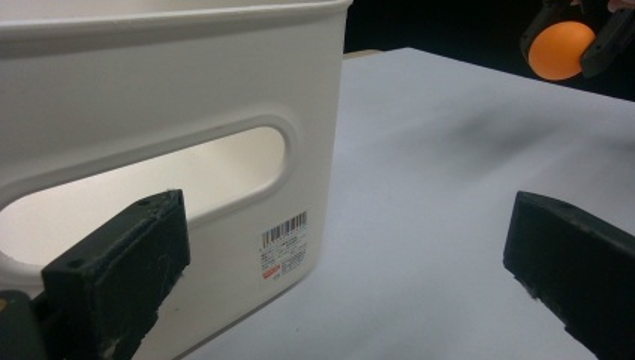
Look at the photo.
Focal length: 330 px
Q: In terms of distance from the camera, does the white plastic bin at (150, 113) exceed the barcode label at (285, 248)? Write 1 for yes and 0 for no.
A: 0
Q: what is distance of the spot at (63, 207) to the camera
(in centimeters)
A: approximately 24.4 centimeters
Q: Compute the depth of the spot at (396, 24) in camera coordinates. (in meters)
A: approximately 0.878 meters
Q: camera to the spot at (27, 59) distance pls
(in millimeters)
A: approximately 76 millimeters
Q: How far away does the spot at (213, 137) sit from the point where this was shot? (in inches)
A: approximately 4.6 inches
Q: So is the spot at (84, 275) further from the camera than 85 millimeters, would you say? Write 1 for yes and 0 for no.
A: 0
